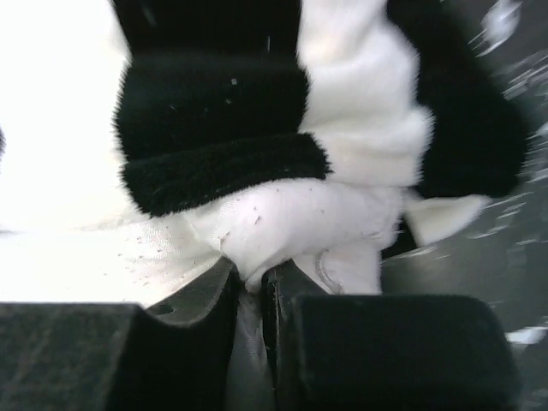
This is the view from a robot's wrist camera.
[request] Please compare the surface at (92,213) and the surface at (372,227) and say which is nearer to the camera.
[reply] surface at (92,213)
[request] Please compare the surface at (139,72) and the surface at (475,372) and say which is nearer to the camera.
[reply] surface at (475,372)
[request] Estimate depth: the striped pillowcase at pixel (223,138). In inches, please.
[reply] 4.7
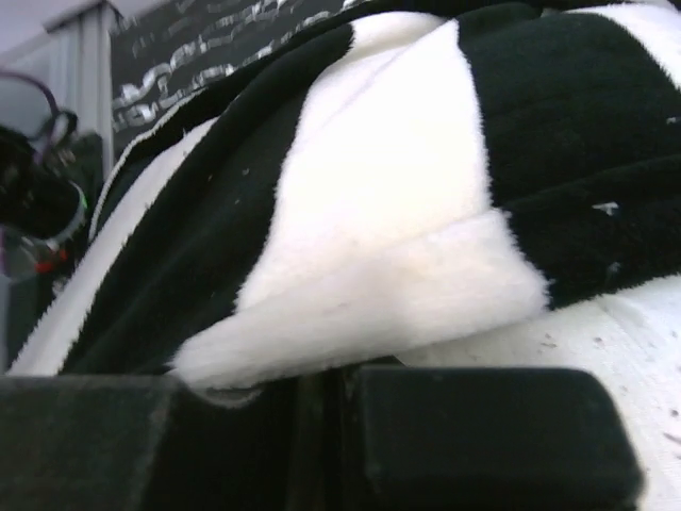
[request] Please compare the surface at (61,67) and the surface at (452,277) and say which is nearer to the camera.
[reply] surface at (452,277)
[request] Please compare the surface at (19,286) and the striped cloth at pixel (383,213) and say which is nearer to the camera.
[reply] striped cloth at pixel (383,213)
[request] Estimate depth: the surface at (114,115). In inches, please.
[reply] 18.0
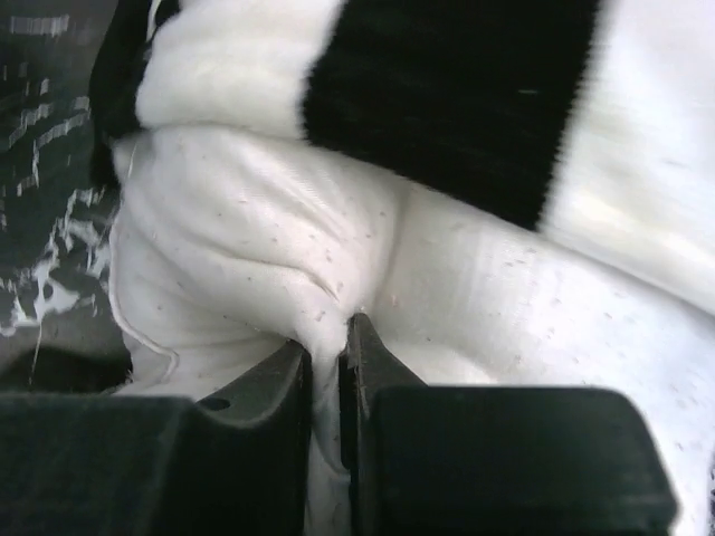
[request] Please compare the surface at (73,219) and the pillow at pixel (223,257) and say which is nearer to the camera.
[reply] pillow at pixel (223,257)
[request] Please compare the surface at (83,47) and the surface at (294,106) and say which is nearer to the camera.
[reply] surface at (294,106)
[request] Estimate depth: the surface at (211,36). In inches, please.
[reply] 5.0
